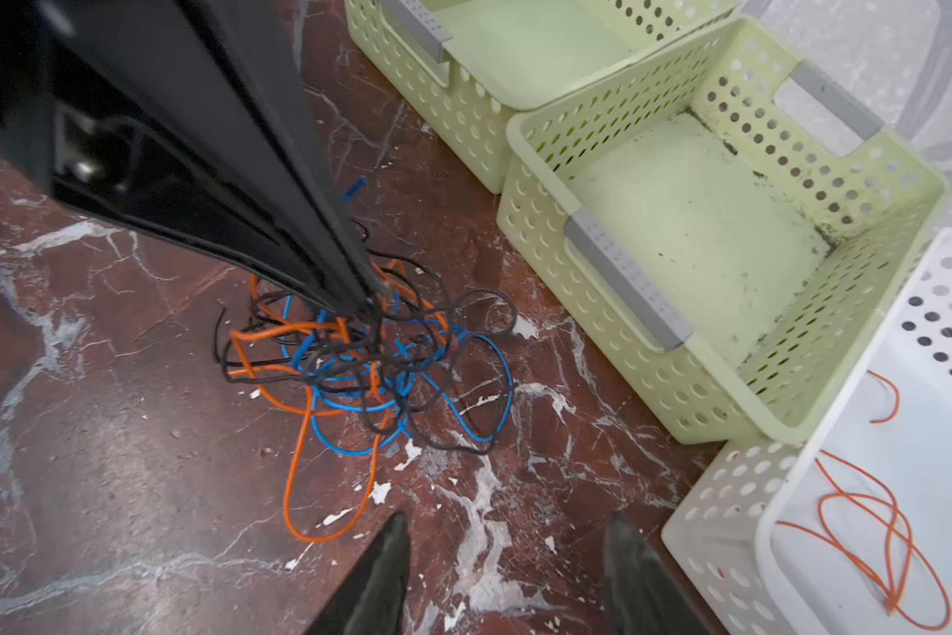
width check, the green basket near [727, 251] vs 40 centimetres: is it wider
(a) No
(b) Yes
(a) No

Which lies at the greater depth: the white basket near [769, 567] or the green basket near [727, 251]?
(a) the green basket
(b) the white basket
(a) the green basket

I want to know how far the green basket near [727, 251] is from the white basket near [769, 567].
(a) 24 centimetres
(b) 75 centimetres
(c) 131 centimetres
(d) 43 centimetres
(a) 24 centimetres

